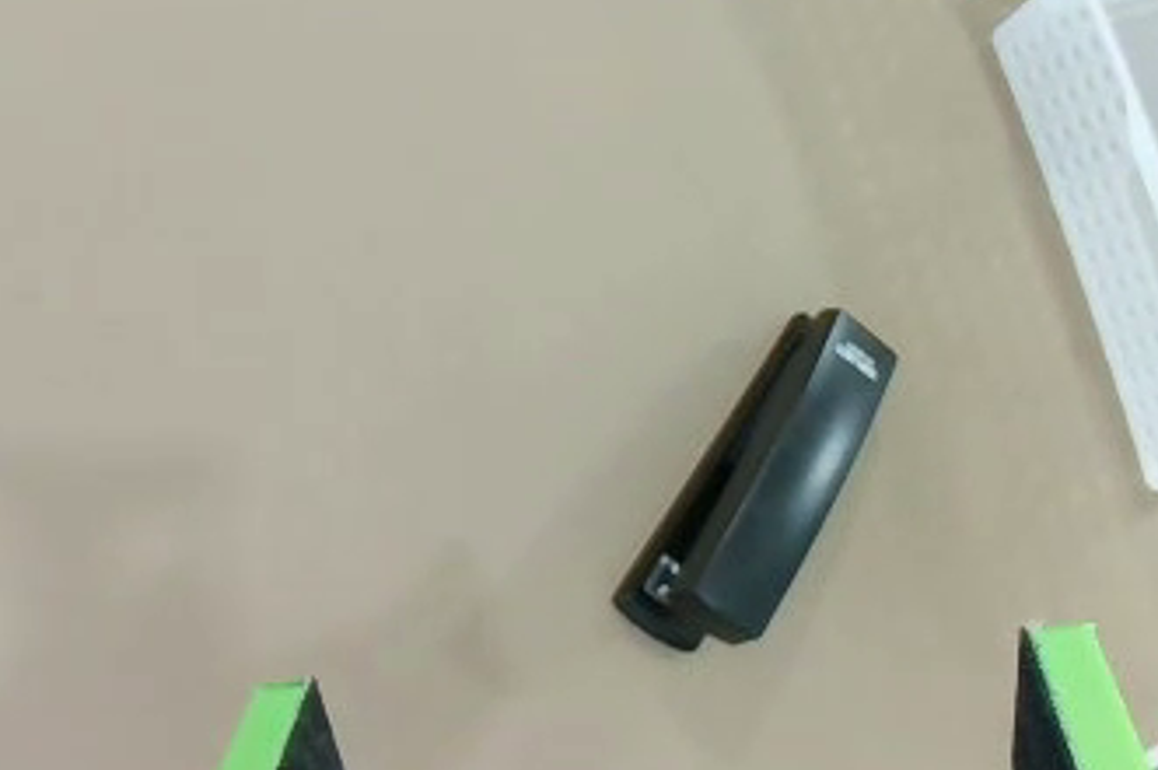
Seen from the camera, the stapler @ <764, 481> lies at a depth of 38 cm.
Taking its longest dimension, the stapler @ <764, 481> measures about 12 cm.
